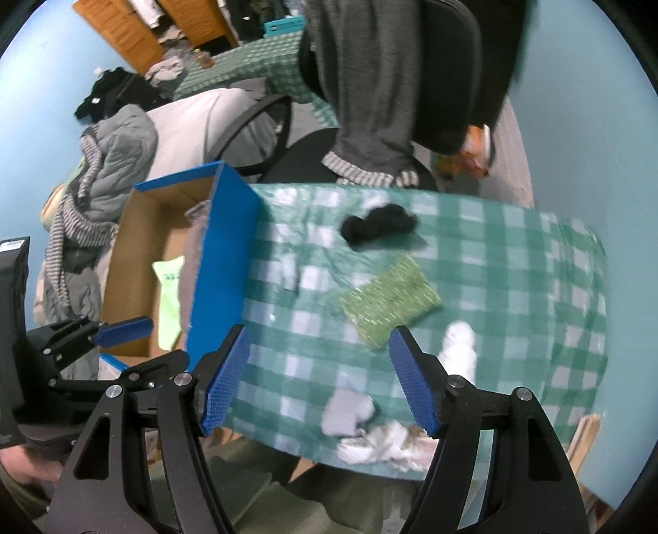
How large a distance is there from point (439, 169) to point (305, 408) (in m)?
0.822

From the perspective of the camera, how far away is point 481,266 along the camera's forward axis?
27.7 centimetres

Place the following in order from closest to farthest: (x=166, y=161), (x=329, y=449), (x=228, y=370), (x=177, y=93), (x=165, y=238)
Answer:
(x=228, y=370), (x=329, y=449), (x=165, y=238), (x=166, y=161), (x=177, y=93)

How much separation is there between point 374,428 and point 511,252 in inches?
11.28

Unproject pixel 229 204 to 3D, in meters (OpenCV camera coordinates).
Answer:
(-0.114, -0.079, 0.306)

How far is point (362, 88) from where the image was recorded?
46.2 cm

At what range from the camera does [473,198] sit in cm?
30.0

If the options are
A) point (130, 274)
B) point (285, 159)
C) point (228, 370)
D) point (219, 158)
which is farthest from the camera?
point (285, 159)

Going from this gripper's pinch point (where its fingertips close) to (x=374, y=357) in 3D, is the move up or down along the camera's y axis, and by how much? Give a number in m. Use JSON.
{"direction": "down", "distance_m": 0.074}

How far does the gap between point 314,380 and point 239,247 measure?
0.669 feet

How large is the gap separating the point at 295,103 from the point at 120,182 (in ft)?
3.799

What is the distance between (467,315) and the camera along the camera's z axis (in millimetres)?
268

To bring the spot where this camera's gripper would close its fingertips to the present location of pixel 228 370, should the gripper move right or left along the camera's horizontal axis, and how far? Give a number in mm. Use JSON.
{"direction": "left", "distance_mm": 36}

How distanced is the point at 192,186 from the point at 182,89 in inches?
65.72

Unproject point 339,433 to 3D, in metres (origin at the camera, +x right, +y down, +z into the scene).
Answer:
(0.023, 0.186, 0.238)

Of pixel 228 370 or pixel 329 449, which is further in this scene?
pixel 329 449

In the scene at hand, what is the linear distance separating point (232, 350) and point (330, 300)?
0.230 m

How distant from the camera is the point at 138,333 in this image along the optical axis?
0.568 ft

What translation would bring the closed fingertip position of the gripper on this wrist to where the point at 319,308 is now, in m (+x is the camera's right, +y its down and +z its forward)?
(0.000, 0.017, 0.192)

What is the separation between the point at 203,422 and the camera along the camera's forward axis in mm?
62

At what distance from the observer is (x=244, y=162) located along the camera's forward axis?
111.9 cm

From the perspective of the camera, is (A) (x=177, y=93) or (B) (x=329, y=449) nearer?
(B) (x=329, y=449)

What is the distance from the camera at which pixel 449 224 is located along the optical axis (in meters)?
0.301

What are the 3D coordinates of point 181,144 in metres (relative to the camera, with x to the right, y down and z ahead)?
(-0.596, -0.532, 0.901)

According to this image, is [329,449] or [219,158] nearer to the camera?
[329,449]

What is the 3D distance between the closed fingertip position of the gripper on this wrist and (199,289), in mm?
182

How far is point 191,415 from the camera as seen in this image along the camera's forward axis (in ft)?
0.206
